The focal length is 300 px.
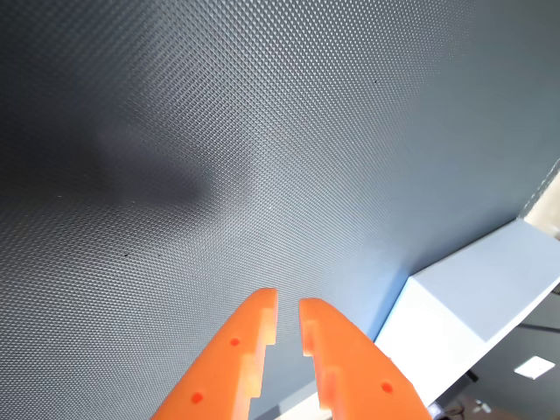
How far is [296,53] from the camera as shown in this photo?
13.2cm

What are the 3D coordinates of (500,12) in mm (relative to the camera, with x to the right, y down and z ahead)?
(136, -124, 182)

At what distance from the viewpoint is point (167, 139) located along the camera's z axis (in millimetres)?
124

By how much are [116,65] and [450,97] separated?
0.201 metres

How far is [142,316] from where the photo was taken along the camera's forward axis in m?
0.174

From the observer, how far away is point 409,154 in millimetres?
220

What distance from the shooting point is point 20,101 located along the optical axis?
0.094m

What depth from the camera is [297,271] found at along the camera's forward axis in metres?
0.233

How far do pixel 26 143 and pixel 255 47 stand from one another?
0.089m

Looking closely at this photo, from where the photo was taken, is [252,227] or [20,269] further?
[252,227]

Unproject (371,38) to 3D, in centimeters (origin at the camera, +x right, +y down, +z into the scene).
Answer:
(4.5, -8.5, 14.7)

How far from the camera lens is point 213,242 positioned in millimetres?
170

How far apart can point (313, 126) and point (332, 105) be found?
0.014 m

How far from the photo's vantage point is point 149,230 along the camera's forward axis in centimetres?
14.4

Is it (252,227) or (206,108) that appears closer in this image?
(206,108)

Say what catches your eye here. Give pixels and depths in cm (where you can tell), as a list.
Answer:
- mat (262, 130): 14.5 cm
- box (472, 307)

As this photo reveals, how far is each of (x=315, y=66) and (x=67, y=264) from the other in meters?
0.141
